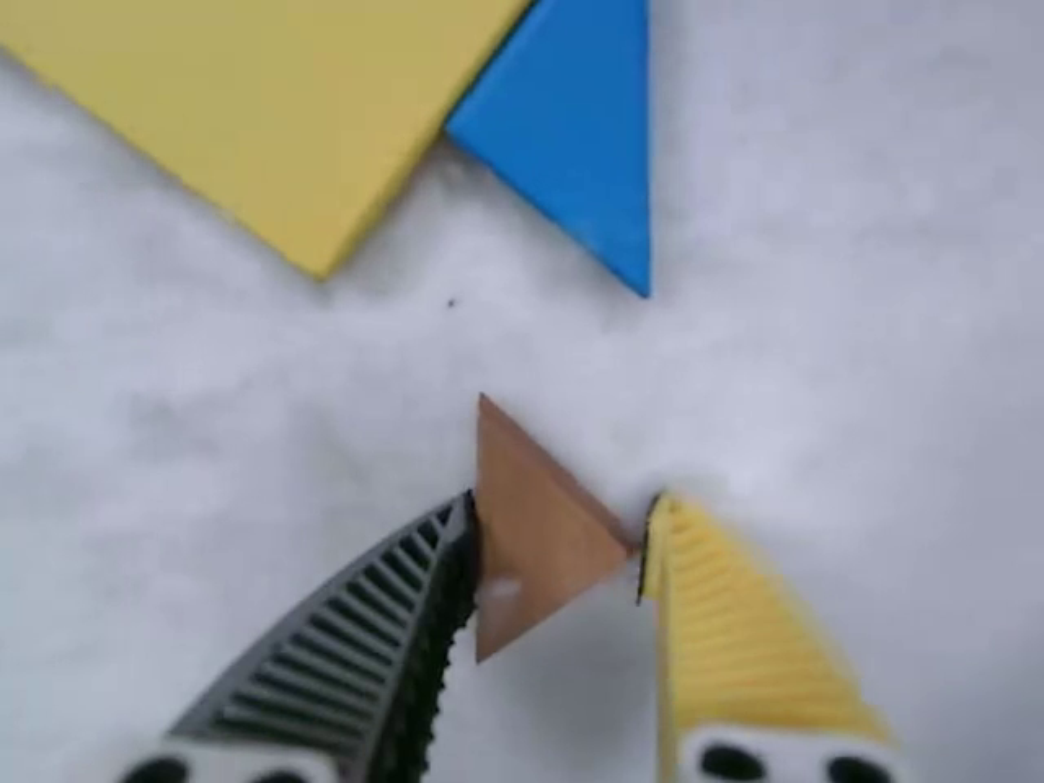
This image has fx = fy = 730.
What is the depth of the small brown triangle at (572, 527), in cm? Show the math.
True span ≈ 2.3 cm
Opposite edges: (482, 528), (624, 527)
Span in the image = √((624 - 482)² + (528 - 527)²) = 142 px
Distance = focal length × true span / span in the image = 730 × 2.3 / 142 = 11.8 cm
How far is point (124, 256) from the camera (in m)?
0.11
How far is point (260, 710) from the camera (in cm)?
8.2
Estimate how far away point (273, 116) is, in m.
0.09
